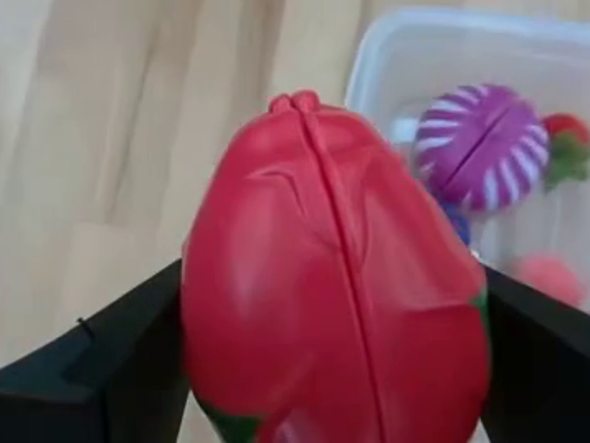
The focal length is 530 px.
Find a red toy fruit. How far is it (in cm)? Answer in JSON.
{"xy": [329, 293], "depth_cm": 7.2}
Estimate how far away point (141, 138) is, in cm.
28.6
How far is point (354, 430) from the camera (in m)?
0.07
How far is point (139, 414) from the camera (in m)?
0.07
